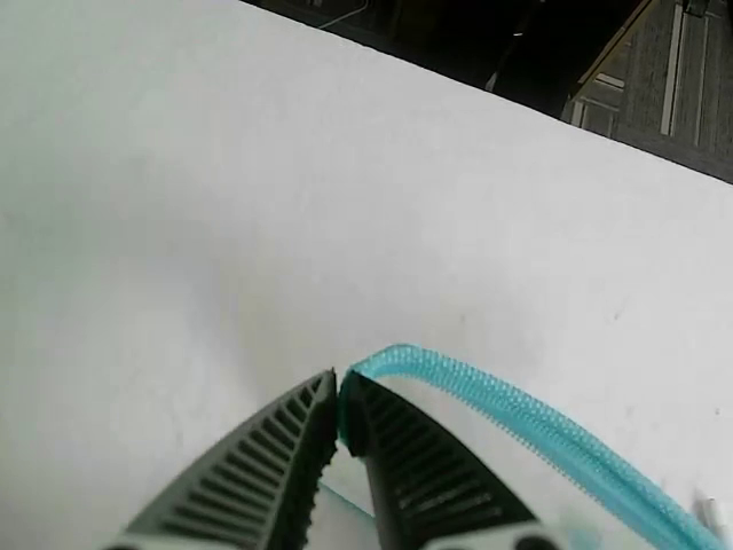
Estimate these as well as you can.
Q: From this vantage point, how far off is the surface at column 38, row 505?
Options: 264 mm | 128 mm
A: 264 mm
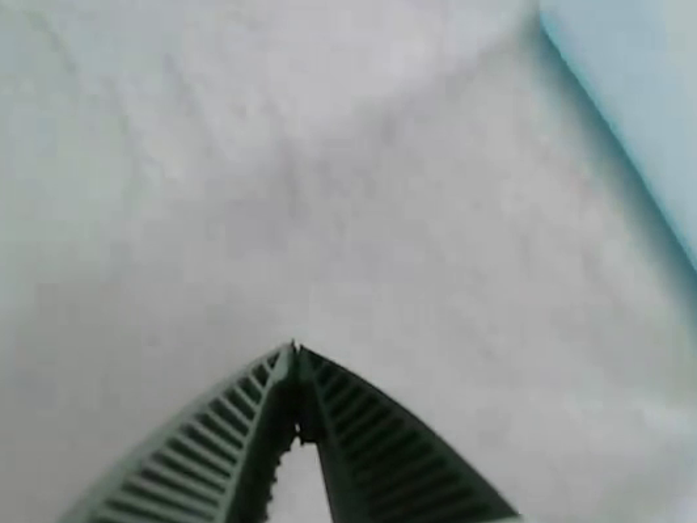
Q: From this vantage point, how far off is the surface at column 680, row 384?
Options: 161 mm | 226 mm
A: 161 mm
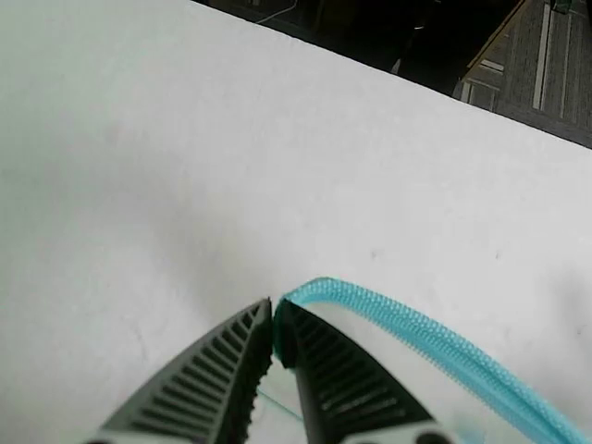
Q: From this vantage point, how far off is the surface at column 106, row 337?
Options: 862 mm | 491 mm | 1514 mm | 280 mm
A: 280 mm
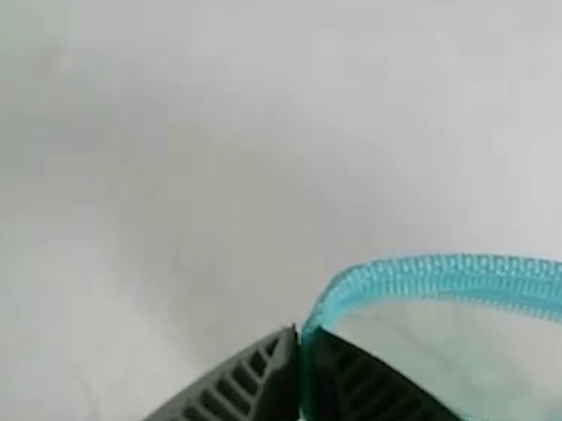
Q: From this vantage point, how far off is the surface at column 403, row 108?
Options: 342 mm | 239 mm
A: 342 mm
